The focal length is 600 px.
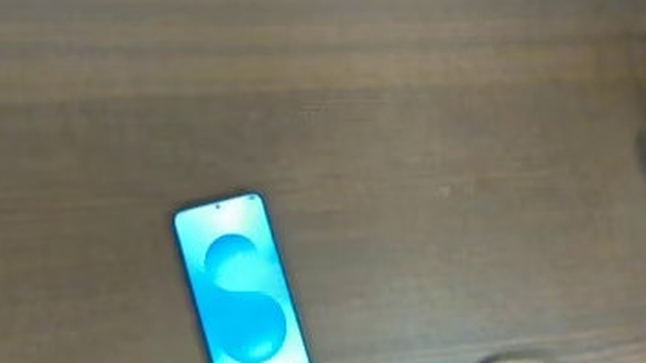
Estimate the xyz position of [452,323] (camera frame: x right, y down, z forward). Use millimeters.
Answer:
(111, 124, 522)

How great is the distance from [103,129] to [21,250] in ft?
0.37

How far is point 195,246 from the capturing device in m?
0.46

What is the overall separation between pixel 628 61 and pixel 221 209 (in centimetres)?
46.9

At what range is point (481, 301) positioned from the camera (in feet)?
1.76

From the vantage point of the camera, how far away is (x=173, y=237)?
1.511 ft

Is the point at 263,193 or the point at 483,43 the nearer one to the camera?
the point at 263,193

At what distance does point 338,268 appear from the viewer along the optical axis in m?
0.50

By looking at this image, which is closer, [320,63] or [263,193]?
[263,193]

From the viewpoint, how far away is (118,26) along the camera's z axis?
0.49 metres

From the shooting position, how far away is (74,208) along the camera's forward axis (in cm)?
44.1

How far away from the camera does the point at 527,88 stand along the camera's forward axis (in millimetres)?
611

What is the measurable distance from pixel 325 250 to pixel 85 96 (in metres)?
0.23

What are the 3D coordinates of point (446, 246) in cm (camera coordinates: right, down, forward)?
(10.9, 5.9, 53.9)

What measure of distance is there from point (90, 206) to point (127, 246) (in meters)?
0.04

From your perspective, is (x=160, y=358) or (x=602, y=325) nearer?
(x=160, y=358)

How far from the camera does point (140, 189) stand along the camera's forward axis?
0.46 metres

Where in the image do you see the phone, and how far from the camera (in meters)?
(243, 299), 0.456 meters
